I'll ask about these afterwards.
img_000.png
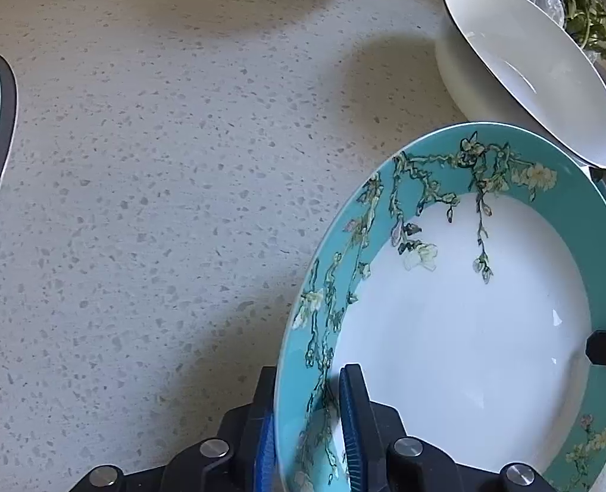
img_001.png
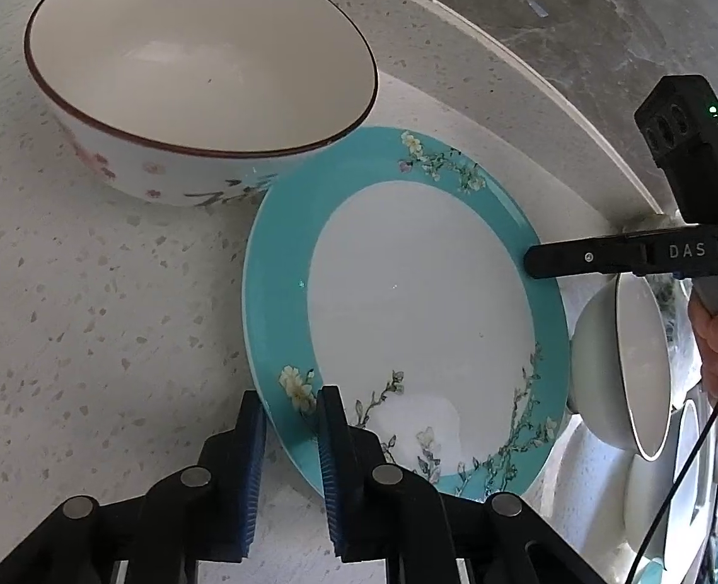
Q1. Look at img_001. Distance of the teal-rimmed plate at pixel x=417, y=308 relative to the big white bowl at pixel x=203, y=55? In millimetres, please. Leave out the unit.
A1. 123

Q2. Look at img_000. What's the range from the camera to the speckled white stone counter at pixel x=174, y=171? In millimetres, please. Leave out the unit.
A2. 224

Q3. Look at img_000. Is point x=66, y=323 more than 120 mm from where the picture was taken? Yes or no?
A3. yes

